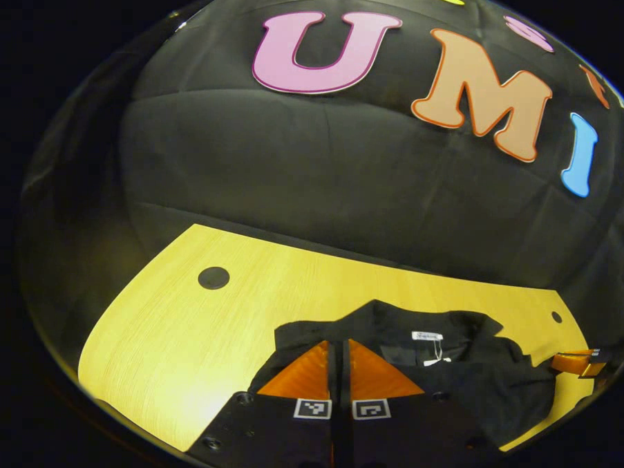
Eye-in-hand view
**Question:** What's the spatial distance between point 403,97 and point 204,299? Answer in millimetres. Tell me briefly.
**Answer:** The direct distance between point 403,97 and point 204,299 works out to 497 mm.

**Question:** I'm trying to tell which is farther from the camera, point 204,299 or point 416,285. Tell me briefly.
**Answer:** Comparing point 416,285 and point 204,299, the more distant object is point 416,285.

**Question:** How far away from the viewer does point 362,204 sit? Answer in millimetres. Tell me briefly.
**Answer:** Seen from the camera, point 362,204 lies at a depth of 436 mm.

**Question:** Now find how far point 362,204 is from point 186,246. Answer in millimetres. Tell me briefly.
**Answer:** The actual distance between point 186,246 and point 362,204 is close to 359 mm.

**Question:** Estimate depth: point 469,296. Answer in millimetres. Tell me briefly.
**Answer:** Point 469,296 appears at a camera distance of 342 mm.

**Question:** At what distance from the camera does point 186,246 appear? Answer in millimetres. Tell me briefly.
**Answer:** Point 186,246 appears at a camera distance of 366 mm.

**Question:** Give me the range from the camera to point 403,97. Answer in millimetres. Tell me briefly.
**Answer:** Relative to the camera, point 403,97 sits at a depth of 301 mm.

